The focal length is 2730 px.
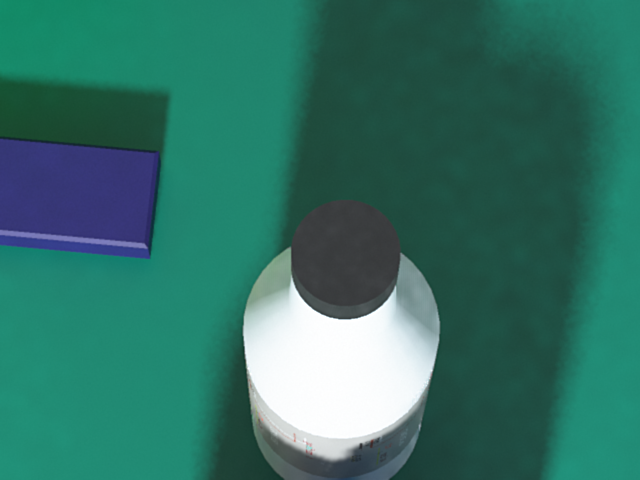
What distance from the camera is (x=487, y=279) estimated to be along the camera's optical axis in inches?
38.60

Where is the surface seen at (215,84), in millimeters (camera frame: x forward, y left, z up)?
(998, 38, 57)

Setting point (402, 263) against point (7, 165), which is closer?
point (402, 263)

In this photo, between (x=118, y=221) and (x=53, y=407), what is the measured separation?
70 mm

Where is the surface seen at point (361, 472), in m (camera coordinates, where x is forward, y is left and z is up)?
(0.916, -0.014, -0.078)

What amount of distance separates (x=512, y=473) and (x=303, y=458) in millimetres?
98

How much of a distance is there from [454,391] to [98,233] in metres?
0.138

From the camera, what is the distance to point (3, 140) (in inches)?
38.33

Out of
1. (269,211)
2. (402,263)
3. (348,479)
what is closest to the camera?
(402,263)

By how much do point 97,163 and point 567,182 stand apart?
0.170m

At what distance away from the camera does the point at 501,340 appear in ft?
3.198

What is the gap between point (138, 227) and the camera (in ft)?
3.168

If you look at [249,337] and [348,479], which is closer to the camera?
[249,337]

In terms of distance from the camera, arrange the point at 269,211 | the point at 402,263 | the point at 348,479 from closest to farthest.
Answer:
the point at 402,263, the point at 348,479, the point at 269,211

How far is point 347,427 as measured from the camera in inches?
32.75

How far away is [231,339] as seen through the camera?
0.974m

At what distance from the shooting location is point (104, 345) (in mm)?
974

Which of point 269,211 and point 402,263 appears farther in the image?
point 269,211

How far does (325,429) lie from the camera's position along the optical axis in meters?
0.837

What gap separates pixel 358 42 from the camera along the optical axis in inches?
39.47

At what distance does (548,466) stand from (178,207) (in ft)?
0.532

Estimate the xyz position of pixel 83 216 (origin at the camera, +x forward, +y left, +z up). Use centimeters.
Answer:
(96.7, 8.4, 0.8)

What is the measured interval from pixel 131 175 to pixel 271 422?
5.37 inches
